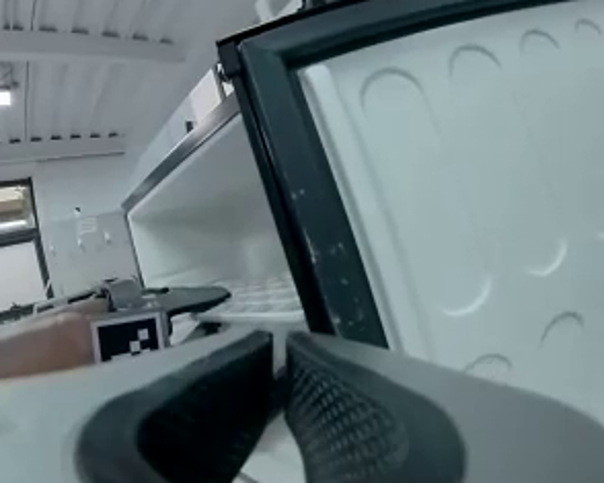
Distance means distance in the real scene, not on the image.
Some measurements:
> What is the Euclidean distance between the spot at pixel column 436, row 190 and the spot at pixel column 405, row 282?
6 centimeters
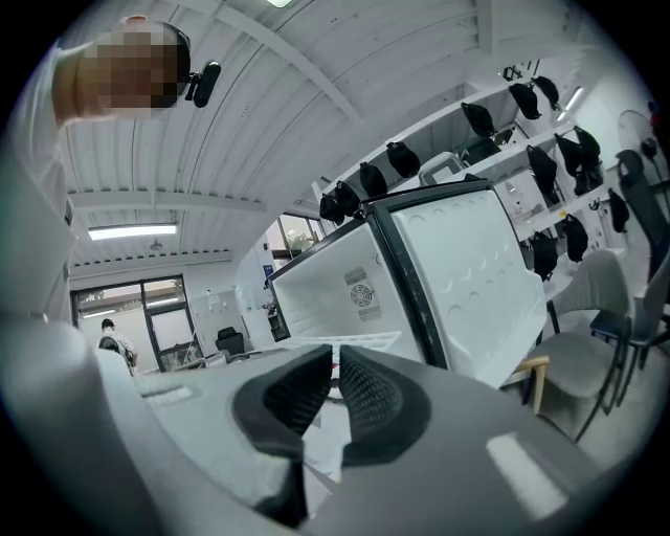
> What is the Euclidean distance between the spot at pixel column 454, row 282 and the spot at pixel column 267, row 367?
32 centimeters
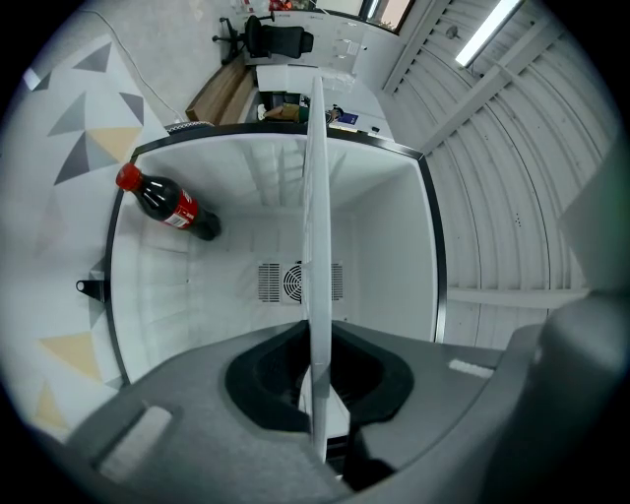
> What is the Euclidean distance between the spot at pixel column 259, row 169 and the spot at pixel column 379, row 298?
30 centimeters
